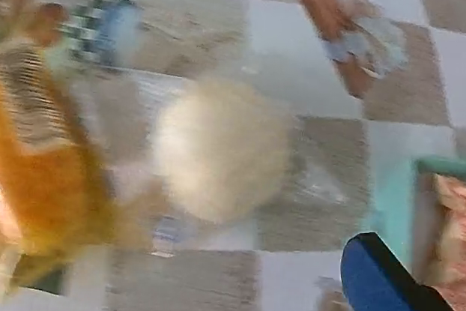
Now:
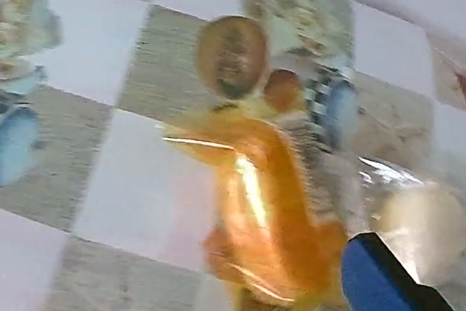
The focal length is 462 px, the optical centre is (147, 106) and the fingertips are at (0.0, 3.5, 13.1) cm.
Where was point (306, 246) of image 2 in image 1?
[21, 179]
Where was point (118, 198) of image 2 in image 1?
out of view
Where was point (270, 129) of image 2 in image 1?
out of view
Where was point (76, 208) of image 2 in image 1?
out of view
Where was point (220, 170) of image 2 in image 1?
out of view
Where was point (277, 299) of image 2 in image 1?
[11, 243]
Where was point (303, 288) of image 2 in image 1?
[27, 226]
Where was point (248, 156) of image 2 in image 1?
out of view
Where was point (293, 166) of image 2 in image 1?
out of view
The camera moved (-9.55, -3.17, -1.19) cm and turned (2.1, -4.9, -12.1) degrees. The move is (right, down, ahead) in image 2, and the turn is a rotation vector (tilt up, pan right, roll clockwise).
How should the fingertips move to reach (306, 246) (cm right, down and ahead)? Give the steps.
Match in image 1: (21, 179)
Lens distortion: large, but it mostly cancels out here
With the camera's turn undone = (21, 179) rotated by (-2.1, 4.9, 12.1) degrees = (48, 171)
Parallax in x = 48 - 306 = -258 px
Pixels from centre = 48 - 147 = -99 px
Depth = (focal length × move right - pixels from centre × move ahead) / parallax = (462 × (-9.55) - (-99) × (-1.19)) / (-258) = (-4412.1 - 117.81) / (-258) = -4529.91 / (-258) = 17.6 cm
Right of the camera ≈ 6.5 cm
Down from the camera ≈ 5.8 cm
Offset = (right, down, depth) - fingertips = (6.5, 5.8, 17.6) - (0.0, 3.5, 13.1) = (6.5, 2.3, 4.5) cm
If I closed now, would that point be between the fingertips? no
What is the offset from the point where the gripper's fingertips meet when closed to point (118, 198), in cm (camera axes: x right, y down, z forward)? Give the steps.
Match in image 1: out of view, so can't triangulate
Depth by eye ≈ 20.9 cm
Right of the camera = (x - centre x) × depth / focal length = (118 - 147) × 20.9 / 462 = -1.3 cm
Down from the camera = (y - centre y) × depth / focal length = (198 - 106) × 20.9 / 462 = 4.2 cm
Offset = (right, down, depth) - fingertips = (-1.3, 4.2, 20.9) - (0.0, 3.5, 13.1) = (-1.3, 0.7, 7.8) cm
If I closed now, would that point be between the fingertips? no
